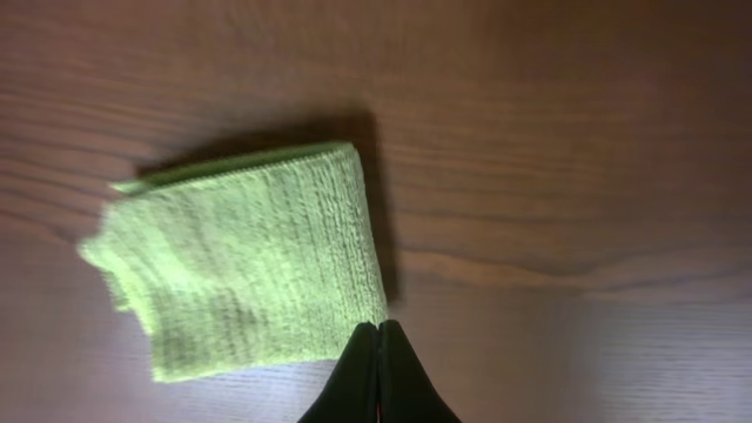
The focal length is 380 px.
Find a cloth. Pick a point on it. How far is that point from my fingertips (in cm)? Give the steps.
Where the fingertips would meet: pixel (371, 349), depth ~ 9.5 cm
Cloth: pixel (230, 252), depth ~ 20.3 cm
Forward = object depth - fingertip depth = 20.3 - 9.5 = 10.8 cm
Right of the fingertips ~ -7.5 cm
Down from the fingertips ~ -1.2 cm
Distance = sqrt(forward**2 + right**2 + down**2) = sqrt(10.8**2 + (-7.5)**2 + (-1.2)**2) = 13.2 cm
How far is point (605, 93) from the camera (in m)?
0.225
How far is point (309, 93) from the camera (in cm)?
22.0
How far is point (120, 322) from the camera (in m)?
0.257
